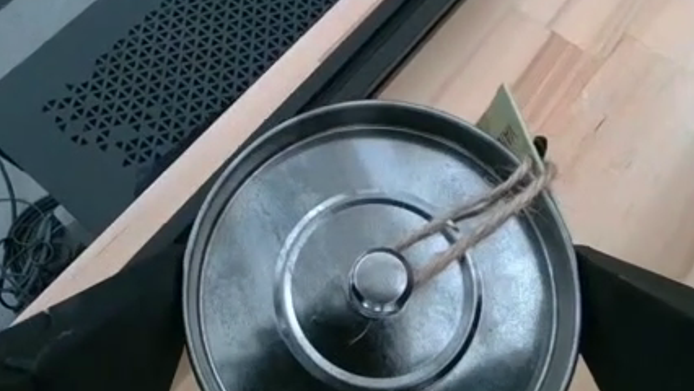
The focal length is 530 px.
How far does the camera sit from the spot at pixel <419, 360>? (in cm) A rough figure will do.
10
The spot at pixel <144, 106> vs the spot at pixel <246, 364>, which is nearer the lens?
spot at pixel <246, 364>
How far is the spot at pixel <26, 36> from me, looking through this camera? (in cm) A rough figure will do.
116
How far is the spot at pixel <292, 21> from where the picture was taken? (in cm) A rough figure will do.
42
